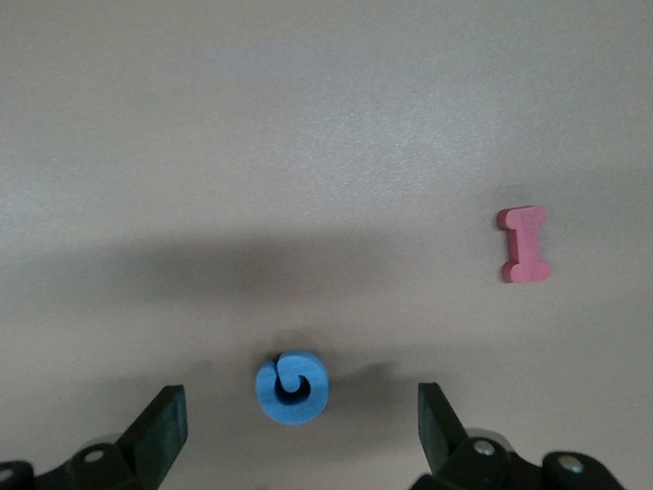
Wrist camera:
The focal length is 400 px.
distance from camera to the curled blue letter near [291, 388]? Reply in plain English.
It's about 6.7 in away.
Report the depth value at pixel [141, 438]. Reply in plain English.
Depth: 4.5 in.
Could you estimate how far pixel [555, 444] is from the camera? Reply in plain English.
The camera is 7.1 in from pixel [555, 444].
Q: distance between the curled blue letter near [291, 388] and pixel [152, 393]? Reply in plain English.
Around 2.5 in, point to point.
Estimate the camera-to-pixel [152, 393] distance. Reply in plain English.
Roughly 6.9 in.
